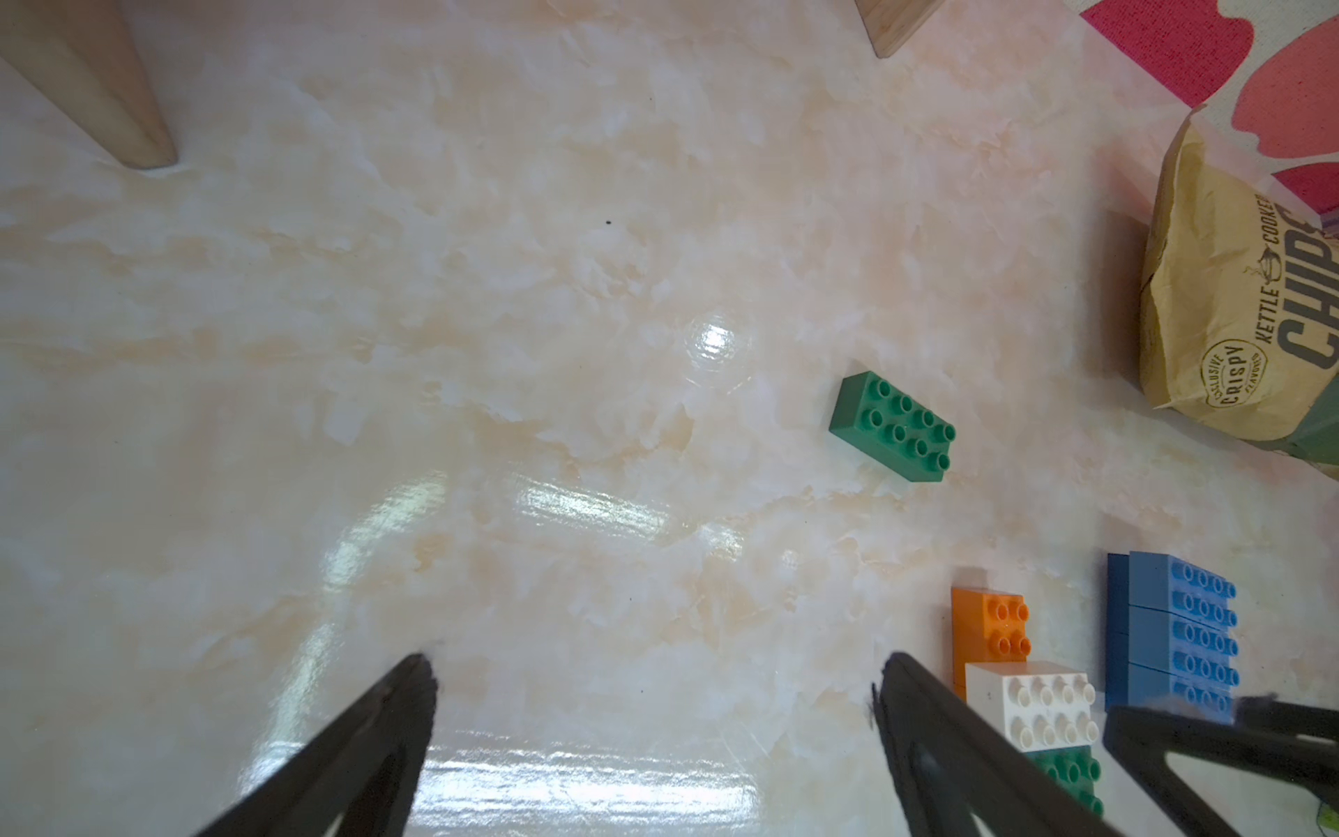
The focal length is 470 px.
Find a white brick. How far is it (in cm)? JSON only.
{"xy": [1034, 699], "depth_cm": 22.1}
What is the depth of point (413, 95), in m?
0.200
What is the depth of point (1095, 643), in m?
0.305
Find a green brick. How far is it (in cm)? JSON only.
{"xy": [886, 425], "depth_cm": 24.5}
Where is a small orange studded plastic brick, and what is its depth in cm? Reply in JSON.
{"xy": [992, 614], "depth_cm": 24.8}
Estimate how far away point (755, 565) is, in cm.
22.7
